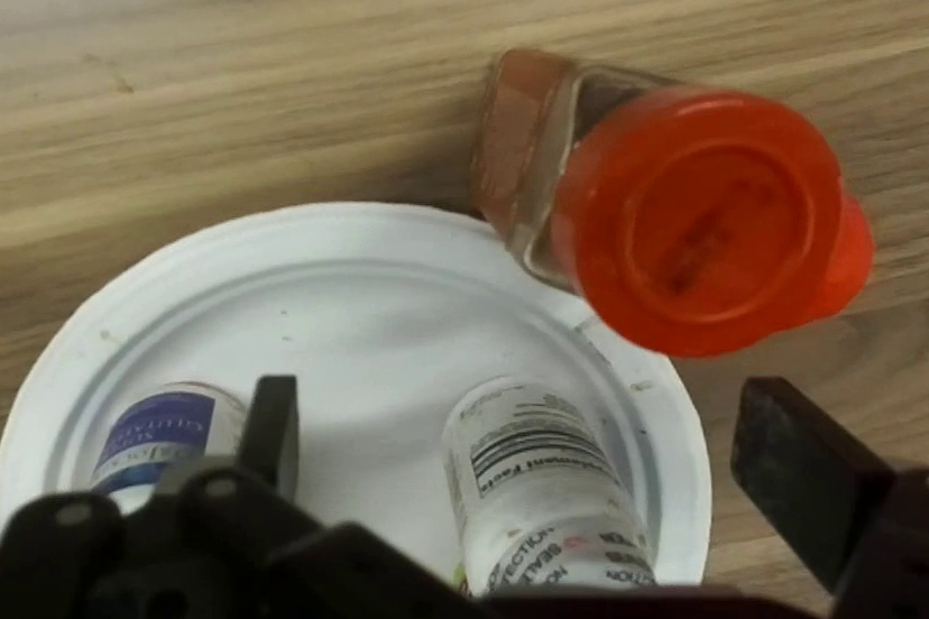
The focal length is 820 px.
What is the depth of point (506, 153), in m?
0.184
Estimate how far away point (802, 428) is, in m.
0.136
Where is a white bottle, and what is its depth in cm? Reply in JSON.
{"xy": [542, 467], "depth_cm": 20.9}
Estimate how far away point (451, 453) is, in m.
0.249
